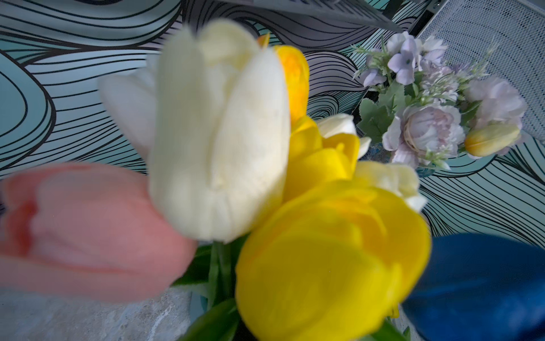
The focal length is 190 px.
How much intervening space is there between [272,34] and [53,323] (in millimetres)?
496

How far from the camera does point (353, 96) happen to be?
1.813 feet

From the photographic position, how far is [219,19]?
266 mm

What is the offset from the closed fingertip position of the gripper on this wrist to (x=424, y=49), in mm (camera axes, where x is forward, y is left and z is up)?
(130, -184, 189)

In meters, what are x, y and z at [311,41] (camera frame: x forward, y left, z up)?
(0.356, -0.079, 0.231)

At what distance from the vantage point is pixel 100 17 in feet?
0.68

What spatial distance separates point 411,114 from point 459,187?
17.13 inches

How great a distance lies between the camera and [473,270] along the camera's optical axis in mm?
54

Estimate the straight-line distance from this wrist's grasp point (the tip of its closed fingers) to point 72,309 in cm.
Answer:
33.8

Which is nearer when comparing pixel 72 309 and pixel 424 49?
pixel 424 49

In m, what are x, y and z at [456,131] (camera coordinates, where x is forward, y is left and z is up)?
(0.173, -0.170, 0.037)

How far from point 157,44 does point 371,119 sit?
29.0 cm

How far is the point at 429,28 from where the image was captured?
1.229 ft

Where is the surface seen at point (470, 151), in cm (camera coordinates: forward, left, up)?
(24.6, -26.1, 2.8)

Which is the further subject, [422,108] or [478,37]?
[478,37]

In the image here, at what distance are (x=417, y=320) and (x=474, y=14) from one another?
1.659ft

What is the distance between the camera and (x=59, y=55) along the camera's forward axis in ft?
0.70

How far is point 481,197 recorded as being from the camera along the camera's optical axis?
1.425 feet

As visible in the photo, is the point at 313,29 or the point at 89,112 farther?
the point at 313,29

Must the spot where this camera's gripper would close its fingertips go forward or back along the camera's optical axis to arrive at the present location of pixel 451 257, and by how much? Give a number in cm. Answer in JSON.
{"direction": "back", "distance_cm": 3.6}

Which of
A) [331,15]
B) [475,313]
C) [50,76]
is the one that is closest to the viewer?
[475,313]

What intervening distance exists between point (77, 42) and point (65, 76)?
0.145 ft

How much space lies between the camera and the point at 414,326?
0.06 metres

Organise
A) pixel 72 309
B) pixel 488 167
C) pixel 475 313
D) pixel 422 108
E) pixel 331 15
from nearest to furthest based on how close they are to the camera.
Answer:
pixel 475 313
pixel 331 15
pixel 422 108
pixel 72 309
pixel 488 167

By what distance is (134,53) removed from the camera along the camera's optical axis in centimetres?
24.6

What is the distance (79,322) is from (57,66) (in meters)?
0.30

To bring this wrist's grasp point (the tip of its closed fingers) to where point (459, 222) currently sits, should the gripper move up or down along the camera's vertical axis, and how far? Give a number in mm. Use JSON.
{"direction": "down", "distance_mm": 63}
